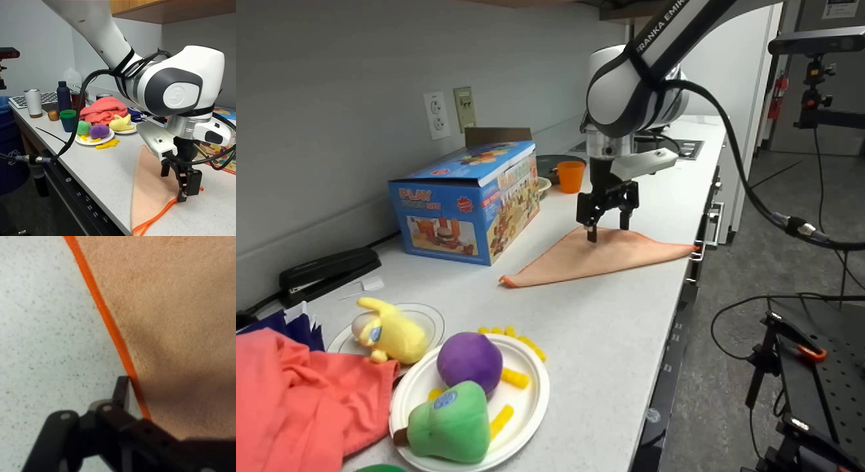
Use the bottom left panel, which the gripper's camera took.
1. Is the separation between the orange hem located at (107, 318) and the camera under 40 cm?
yes
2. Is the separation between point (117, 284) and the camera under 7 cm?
no
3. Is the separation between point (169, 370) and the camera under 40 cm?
yes
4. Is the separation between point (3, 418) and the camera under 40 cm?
yes
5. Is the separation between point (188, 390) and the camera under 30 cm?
yes
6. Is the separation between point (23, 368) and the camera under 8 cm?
no
